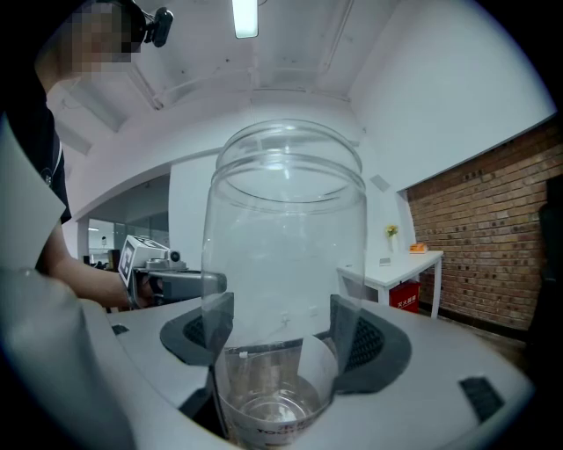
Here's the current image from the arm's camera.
Input: Depth to the spot at (212, 127), please. (in m) No need to be exact. Digits only.
Output: 1.20
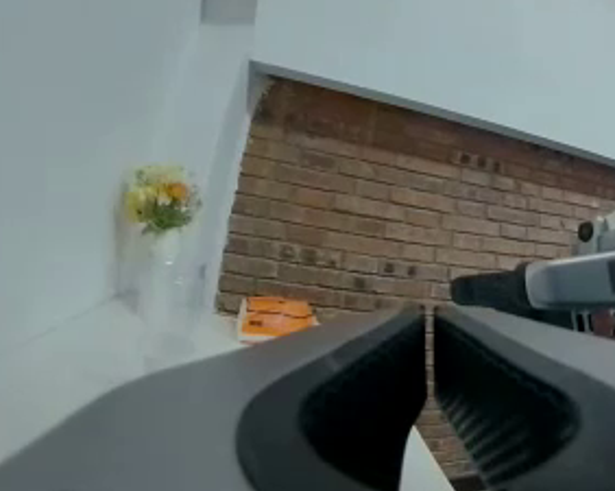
Input: Depth to the spot at (262, 20), please. (in m) No need to be exact. Digits only.
Output: 0.80
